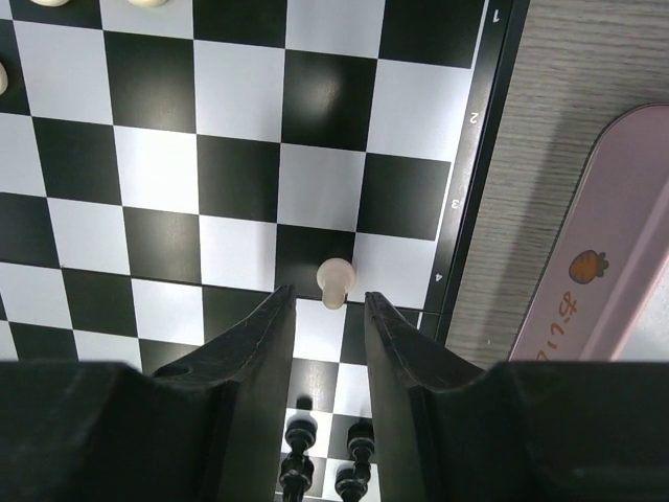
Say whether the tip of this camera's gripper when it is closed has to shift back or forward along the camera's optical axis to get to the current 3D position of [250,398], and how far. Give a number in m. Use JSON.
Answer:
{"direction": "back", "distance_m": 0.078}

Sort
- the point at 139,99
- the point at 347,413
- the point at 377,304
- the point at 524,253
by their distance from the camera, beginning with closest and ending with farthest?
the point at 377,304
the point at 139,99
the point at 524,253
the point at 347,413

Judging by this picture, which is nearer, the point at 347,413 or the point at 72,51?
the point at 72,51

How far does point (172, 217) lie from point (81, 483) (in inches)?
5.70

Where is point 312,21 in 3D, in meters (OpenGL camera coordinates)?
(-0.008, 0.075, -0.134)

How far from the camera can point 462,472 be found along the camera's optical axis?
0.046m

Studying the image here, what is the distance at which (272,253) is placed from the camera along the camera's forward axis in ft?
0.551

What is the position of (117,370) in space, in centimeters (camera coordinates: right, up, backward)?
(-1.9, -1.0, -3.5)

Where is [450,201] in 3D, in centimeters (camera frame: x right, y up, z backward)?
(4.3, 1.9, -15.5)

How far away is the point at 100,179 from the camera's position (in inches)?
6.29

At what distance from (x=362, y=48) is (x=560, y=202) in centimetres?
10.2

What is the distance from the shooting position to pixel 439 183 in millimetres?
153

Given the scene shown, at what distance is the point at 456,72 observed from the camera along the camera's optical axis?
5.41 inches

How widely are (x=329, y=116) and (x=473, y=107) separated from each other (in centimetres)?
5.0

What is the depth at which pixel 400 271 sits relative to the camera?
16.8cm

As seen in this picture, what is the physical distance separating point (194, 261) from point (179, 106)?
0.204ft

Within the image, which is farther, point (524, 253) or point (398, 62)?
point (524, 253)

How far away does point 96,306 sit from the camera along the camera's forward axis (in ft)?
0.605

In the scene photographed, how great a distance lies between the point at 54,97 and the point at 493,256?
0.607 feet

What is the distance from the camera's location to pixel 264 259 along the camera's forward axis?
169mm

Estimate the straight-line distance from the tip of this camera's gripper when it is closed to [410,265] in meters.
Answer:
0.039

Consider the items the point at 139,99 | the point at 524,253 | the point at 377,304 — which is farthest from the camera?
the point at 524,253

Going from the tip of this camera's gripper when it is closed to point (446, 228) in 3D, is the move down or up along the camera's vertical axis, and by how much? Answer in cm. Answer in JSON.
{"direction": "up", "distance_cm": 2.7}

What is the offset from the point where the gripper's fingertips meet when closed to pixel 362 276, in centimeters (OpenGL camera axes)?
(1.4, 0.7, -2.1)

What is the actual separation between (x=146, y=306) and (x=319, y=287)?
7.9cm

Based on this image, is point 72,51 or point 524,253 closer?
point 72,51

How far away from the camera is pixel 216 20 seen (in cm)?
13.5
